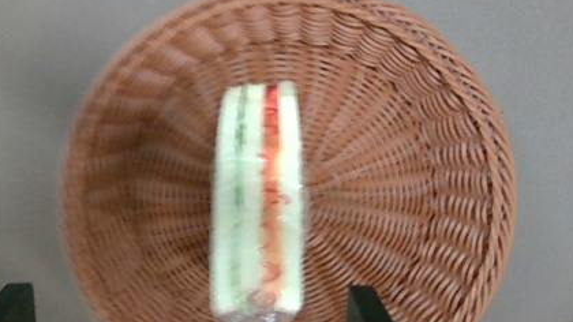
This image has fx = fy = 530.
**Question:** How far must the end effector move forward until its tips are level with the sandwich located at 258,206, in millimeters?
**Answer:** Something like 133 millimeters.

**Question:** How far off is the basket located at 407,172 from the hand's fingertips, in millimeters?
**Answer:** It's 250 millimeters.

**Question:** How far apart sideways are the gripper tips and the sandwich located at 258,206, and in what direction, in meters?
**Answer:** Estimate: 0.026 meters to the right.

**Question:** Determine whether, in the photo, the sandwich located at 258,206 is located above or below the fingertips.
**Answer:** In the photo, the sandwich located at 258,206 is above the fingertips.

